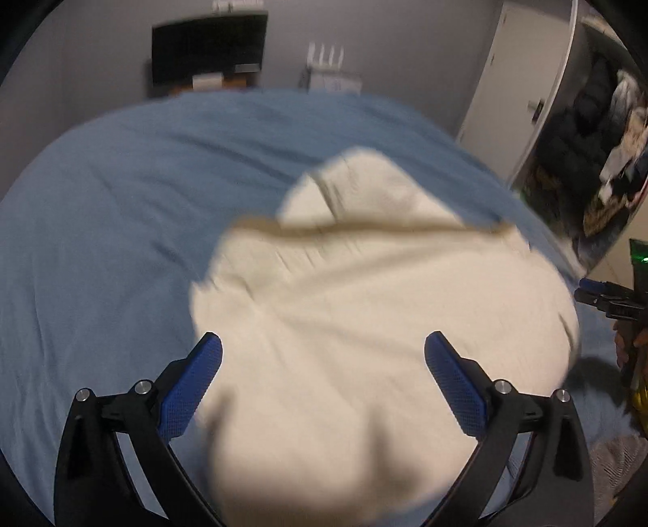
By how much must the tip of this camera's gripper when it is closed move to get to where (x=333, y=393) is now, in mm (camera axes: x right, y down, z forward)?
(8, 62, 41)

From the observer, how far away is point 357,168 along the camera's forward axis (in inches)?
11.38

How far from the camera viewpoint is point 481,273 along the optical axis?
0.25m

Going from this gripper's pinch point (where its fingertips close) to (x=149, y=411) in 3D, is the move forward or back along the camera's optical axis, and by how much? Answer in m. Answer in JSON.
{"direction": "back", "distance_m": 0.079}

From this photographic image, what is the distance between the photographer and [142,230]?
10.06 inches

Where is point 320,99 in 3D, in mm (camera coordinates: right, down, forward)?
(-7, -514, 655)

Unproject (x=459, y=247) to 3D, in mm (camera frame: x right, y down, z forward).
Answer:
(160, -21, 263)

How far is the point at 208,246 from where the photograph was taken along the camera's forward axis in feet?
0.81

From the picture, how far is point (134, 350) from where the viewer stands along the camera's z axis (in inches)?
6.95

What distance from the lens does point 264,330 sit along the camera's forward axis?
19.3 cm

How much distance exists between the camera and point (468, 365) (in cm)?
7.7

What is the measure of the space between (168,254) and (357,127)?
49.8 centimetres

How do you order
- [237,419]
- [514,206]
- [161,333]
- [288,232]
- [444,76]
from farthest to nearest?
[444,76] → [514,206] → [288,232] → [161,333] → [237,419]

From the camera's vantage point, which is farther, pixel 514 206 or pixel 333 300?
pixel 514 206

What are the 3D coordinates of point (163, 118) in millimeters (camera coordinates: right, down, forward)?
(-420, -386, 474)

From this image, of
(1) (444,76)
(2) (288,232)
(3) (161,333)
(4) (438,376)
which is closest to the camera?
(4) (438,376)

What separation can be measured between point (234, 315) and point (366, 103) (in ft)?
2.51

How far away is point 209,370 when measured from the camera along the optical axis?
9.5 centimetres

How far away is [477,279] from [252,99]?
72.3 centimetres

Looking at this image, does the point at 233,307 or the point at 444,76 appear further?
the point at 444,76

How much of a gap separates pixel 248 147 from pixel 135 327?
36.1 cm

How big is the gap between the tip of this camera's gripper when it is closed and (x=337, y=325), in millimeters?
75

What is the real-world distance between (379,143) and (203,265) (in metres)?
0.44

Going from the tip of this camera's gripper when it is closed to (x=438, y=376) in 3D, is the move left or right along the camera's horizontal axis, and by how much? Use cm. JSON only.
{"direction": "right", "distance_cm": 5.0}

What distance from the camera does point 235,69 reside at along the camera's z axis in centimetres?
111.8

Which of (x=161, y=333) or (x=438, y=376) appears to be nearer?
(x=438, y=376)

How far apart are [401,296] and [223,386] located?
168mm
